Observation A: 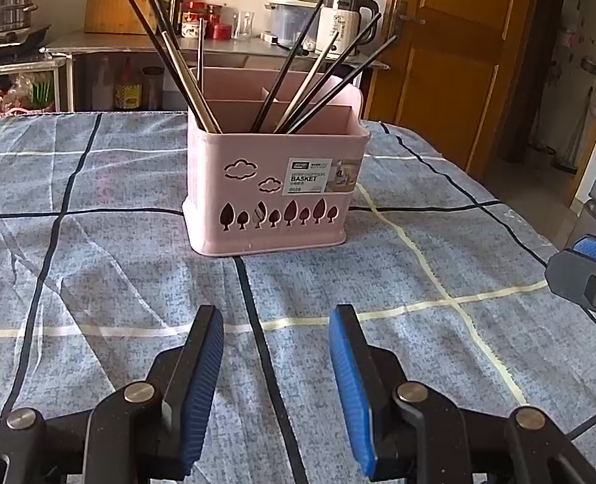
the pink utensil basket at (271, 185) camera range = 32.3cm
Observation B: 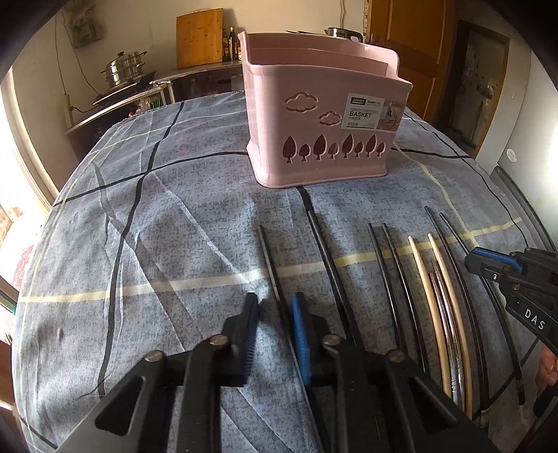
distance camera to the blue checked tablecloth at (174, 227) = 16.0cm
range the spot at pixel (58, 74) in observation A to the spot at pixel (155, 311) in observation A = 114.9cm
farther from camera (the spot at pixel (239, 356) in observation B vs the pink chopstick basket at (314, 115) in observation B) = the pink chopstick basket at (314, 115) in observation B
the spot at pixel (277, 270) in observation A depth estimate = 33.0cm
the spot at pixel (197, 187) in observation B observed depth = 18.7cm
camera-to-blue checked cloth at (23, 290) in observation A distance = 25.2cm
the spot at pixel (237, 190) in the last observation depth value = 18.3cm
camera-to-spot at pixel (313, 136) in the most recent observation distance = 16.0cm
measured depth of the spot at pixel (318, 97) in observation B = 13.0cm
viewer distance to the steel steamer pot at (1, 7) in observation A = 90.7cm
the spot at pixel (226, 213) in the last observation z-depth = 16.7cm
